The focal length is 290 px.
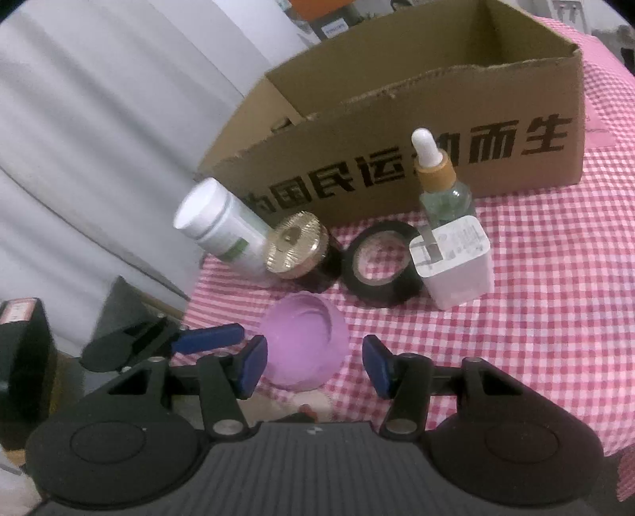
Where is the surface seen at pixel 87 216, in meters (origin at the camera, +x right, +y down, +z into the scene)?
(-0.799, -0.182, 0.808)

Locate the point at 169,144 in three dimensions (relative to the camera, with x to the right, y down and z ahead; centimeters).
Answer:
(-60.7, -52.0, 105.9)

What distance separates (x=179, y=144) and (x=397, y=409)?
131.9cm

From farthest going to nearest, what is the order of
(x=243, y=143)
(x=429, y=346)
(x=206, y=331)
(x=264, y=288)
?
(x=243, y=143) > (x=264, y=288) > (x=206, y=331) > (x=429, y=346)

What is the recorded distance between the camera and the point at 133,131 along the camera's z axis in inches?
36.46

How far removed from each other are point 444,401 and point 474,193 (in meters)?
0.14

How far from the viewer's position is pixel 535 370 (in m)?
0.10

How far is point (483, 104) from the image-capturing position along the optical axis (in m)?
0.12

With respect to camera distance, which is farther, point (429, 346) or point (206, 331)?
point (206, 331)

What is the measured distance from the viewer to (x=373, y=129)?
160 millimetres

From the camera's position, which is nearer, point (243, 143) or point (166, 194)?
point (243, 143)

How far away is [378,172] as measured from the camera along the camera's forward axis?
0.629 feet

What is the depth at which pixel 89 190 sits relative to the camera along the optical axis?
811 mm

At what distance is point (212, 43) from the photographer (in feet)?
3.43

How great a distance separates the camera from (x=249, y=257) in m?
0.24

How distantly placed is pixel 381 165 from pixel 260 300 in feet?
0.47

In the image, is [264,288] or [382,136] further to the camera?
[264,288]

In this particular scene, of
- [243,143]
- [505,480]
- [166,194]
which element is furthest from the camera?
[166,194]

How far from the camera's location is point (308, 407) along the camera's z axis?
0.548 ft

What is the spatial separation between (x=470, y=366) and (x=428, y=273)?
6.3cm

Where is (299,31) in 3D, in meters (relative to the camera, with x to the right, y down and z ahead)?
(-0.084, -1.406, 1.343)

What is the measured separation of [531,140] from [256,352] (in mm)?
182

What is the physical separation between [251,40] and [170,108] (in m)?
0.50
